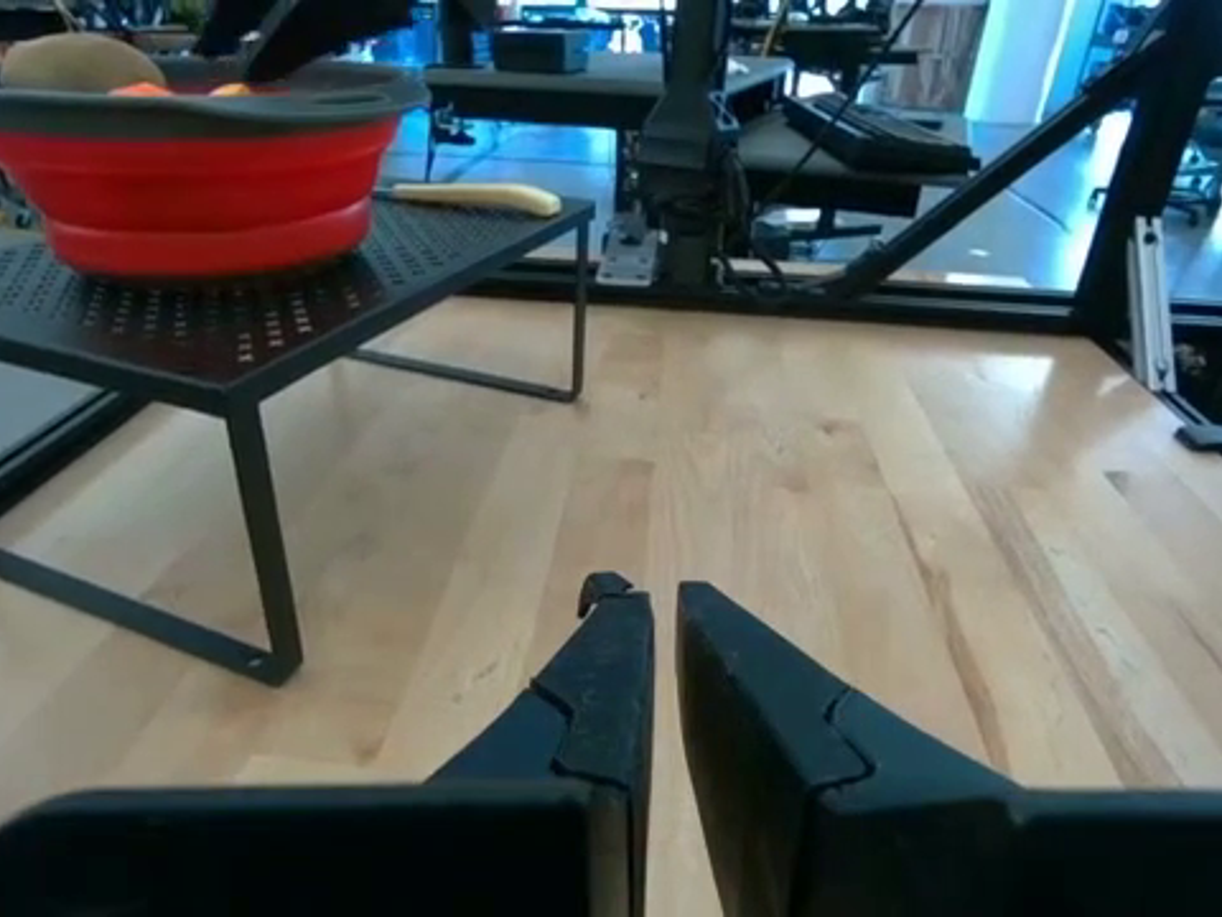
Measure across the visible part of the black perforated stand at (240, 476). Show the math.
Actual size ~ 16.9 cm
Endpoints: (216, 285), (267, 681)
Size in the image = sqrt((267 - 216)**2 + (681 - 285)**2) = 399 px
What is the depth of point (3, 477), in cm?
44.6
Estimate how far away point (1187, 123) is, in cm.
64.9
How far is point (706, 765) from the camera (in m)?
0.087
